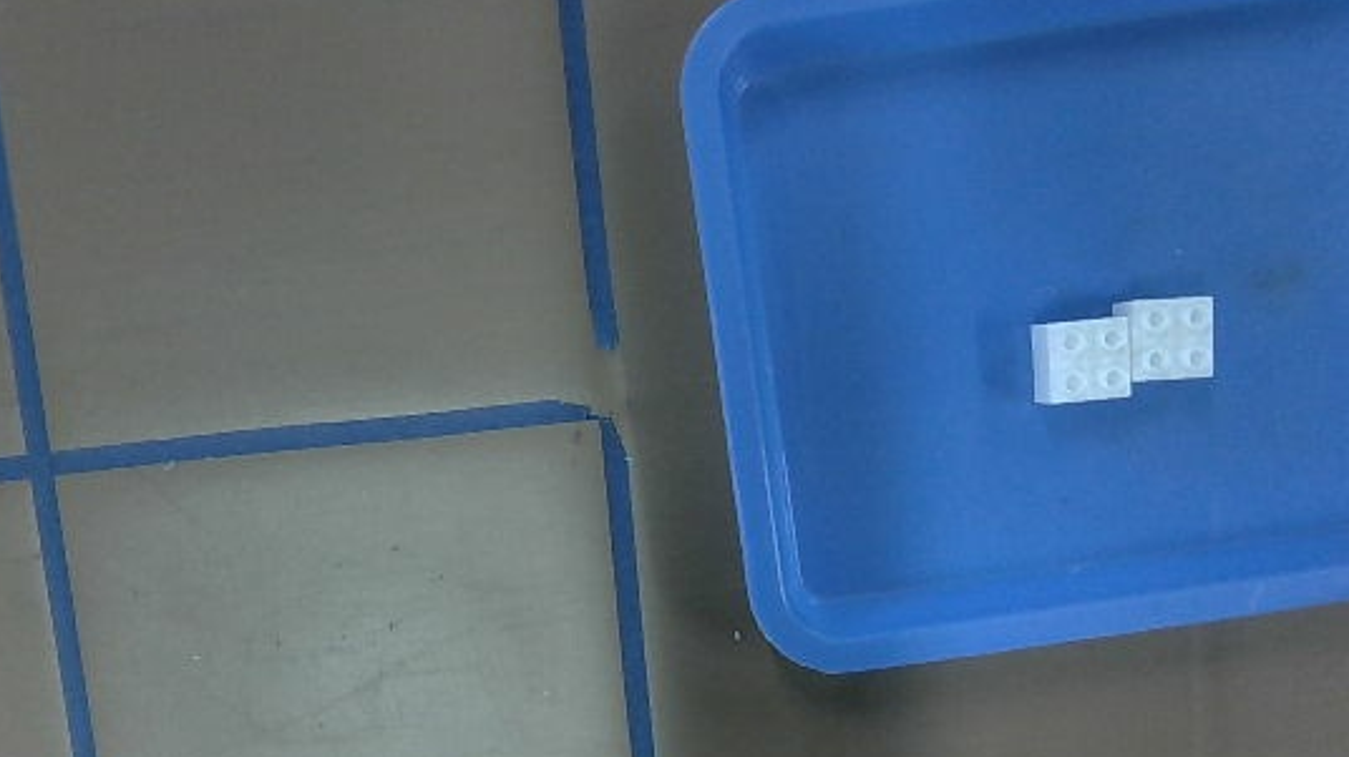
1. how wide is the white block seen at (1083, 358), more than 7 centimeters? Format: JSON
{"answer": false}
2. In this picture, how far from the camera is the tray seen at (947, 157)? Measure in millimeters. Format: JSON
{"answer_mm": 472}
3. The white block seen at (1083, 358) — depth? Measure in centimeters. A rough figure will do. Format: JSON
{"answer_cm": 46}
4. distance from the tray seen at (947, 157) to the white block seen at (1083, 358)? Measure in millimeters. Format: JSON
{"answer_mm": 98}
